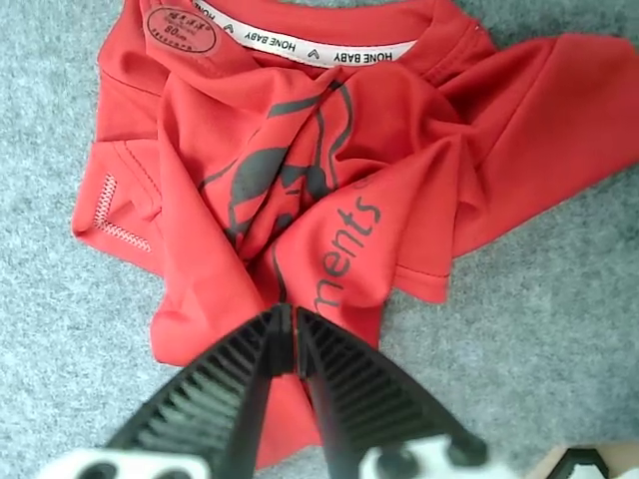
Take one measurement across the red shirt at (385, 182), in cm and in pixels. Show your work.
Real size ≈ 24.3 cm
Endpoints: (83, 182), (595, 182)
Apparent size = 595 − 83 = 512 px
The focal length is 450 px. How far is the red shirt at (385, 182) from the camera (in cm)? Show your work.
Depth = focal length × real size / apparent size = 450 × 24.3 / 512 = 21.4 cm
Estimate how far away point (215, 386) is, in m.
0.095
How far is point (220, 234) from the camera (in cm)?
19.6
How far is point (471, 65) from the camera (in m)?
0.186
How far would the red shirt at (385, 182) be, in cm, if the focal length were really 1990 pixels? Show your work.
Depth = focal length × real size / apparent size = 1990 × 24.3 / 512 = 94.4 cm
